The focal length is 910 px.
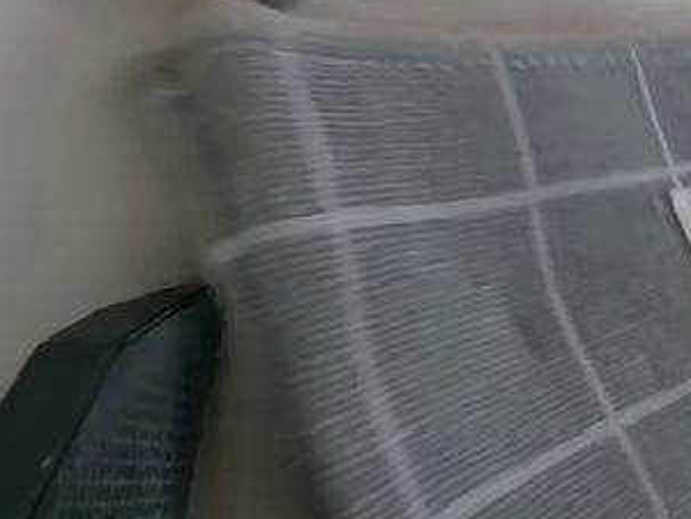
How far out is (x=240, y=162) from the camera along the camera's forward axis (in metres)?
0.09

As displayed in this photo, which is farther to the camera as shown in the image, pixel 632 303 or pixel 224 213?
pixel 632 303

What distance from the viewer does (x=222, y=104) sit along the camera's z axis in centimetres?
9.2

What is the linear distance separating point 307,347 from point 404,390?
0.040ft

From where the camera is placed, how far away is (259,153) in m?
0.09

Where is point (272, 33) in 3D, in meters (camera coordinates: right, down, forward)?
(-0.007, -0.023, 0.095)

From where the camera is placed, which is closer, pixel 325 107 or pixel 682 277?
pixel 325 107

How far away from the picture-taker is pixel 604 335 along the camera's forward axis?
123 millimetres

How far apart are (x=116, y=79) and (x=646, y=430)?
3.20 inches

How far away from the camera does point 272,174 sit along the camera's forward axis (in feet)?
0.30

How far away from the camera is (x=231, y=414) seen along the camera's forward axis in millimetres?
94

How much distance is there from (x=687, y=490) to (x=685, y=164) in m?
0.06

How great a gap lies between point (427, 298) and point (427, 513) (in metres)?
0.02

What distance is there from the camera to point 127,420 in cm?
7.6

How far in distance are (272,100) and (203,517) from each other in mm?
43

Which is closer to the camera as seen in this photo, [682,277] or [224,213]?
[224,213]

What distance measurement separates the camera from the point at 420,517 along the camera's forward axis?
9.1cm

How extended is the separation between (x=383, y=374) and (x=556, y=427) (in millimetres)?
28

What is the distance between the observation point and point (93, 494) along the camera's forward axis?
7.1 centimetres

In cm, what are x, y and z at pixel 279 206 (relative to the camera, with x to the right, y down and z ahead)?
(-0.6, -0.5, 9.2)

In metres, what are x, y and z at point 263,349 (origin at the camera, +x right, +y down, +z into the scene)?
(-0.008, 0.009, 0.090)
